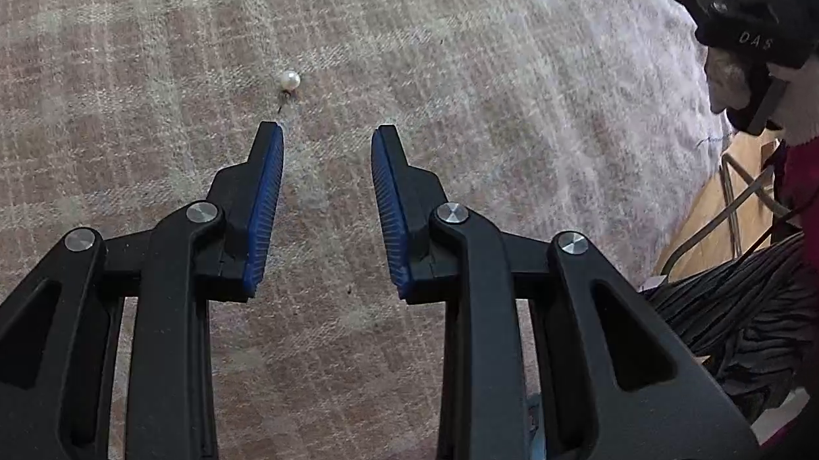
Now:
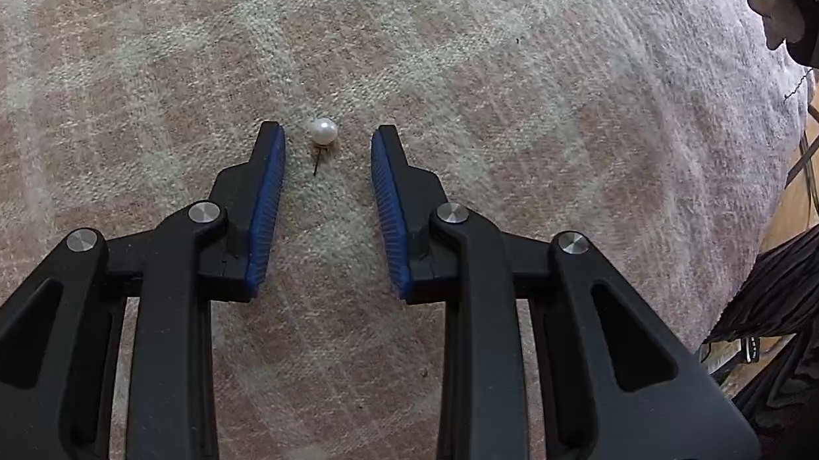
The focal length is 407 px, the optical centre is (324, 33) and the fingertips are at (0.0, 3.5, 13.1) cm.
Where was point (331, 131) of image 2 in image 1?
[294, 82]
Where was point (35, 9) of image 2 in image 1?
out of view
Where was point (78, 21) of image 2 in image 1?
out of view
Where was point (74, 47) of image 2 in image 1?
out of view
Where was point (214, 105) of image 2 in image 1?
[209, 51]
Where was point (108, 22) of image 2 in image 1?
out of view
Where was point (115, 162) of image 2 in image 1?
[125, 84]
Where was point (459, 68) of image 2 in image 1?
[394, 53]
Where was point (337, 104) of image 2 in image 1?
[301, 64]
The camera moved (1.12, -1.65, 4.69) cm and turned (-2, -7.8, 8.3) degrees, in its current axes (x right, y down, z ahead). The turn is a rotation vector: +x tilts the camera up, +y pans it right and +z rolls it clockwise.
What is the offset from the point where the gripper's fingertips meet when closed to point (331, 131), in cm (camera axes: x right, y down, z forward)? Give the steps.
In image 1: (294, 82)
Lens distortion: small
With the camera's turn undone = (294, 82) rotated by (2, 7.8, -8.3) degrees = (356, 67)
Parallax in y = 67 - 131 = -64 px
Pixels from centre = 67 - 33 = 34 px
Depth = (focal length × move down - pixels from centre × move ahead) / parallax = (407 × (-1.65) - 34 × 4.69) / (-64) = (-671.55 - 159.46) / (-64) = -831.01 / (-64) = 13.0 cm
Right of the camera = (x - centre x) × depth / focal length = (331 - 324) × 13.0 / 407 = 0.2 cm
Down from the camera = (y - centre y) × depth / focal length = (131 - 33) × 13.0 / 407 = 3.1 cm
From the fingertips = (right, down, depth) - fingertips = (0.2, 3.1, 13.0) - (0.0, 3.5, 13.1) = (0.2, -0.4, -0.1) cm
Between the fingers? yes
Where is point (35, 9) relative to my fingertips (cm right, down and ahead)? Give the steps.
In image 1: out of view, so can't triangulate
Depth by eye ≈ 12.8 cm
Right of the camera ≈ -11.2 cm
Down from the camera ≈ -0.9 cm
From the fingertips = (right, down, depth) - fingertips = (-11.2, -0.9, 12.8) - (0.0, 3.5, 13.1) = (-11.2, -4.4, -0.3) cm
Between the fingers? no
